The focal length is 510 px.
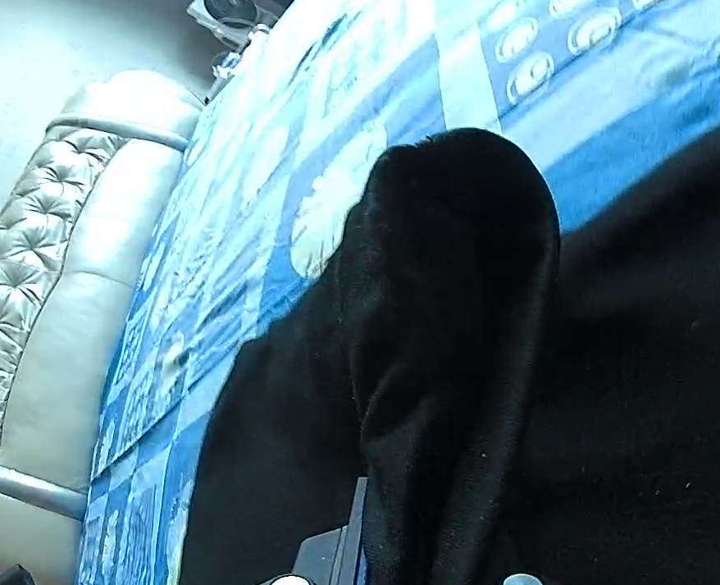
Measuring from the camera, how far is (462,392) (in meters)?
0.102

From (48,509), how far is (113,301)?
601 mm

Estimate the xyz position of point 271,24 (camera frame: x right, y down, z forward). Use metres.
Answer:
(-0.535, -1.568, 2.593)

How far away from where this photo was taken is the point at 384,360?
0.106 m

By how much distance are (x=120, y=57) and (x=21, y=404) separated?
6.178 ft

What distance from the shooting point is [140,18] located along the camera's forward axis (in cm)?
234.8

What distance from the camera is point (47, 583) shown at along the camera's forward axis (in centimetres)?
87.6

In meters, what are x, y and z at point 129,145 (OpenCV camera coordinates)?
(-0.825, -0.545, 1.617)

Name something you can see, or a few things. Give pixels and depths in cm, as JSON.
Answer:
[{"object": "pants", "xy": [449, 340], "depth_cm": 10.5}, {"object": "padded cream headboard", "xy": [16, 340], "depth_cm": 114.9}]

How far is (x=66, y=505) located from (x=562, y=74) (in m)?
1.255

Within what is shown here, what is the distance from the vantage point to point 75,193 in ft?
4.794

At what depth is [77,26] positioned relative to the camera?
2077 millimetres

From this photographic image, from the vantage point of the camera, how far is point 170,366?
0.686 meters

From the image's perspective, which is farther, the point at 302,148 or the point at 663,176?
the point at 302,148

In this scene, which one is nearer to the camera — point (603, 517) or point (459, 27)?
point (603, 517)

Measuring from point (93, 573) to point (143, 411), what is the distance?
0.372m

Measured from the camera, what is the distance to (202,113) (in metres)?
1.837

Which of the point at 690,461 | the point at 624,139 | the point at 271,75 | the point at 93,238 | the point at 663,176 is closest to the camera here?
the point at 690,461
